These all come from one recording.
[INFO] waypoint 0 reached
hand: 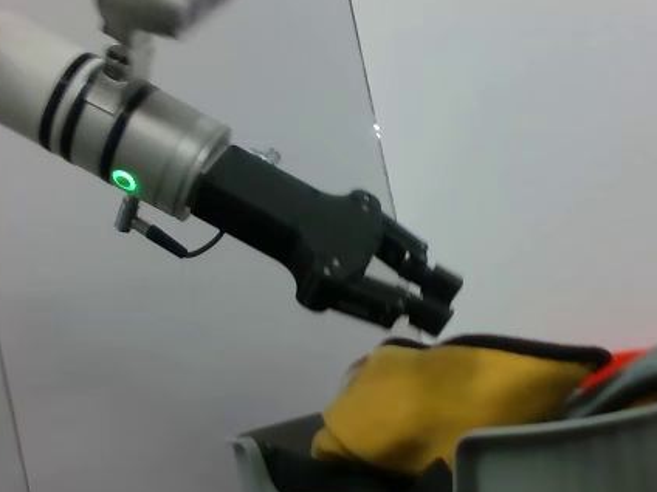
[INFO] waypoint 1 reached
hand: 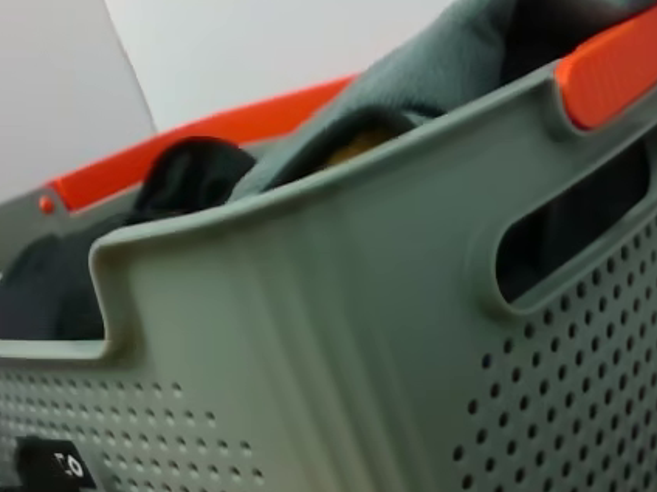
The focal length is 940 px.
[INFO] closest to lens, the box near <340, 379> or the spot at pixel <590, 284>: the box near <340, 379>
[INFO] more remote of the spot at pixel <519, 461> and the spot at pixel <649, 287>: the spot at pixel <649, 287>
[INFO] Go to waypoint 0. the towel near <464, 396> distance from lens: 488 millimetres
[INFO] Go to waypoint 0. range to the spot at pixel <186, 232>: 855 millimetres
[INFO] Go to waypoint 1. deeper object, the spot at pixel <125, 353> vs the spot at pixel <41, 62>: the spot at pixel <41, 62>
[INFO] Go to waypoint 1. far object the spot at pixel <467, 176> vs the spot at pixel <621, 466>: the spot at pixel <621, 466>
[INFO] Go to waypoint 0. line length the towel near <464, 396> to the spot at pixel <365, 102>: 526 millimetres
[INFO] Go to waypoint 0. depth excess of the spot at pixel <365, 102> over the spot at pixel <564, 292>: 233 millimetres
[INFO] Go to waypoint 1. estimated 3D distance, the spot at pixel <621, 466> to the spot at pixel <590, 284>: 69 millimetres
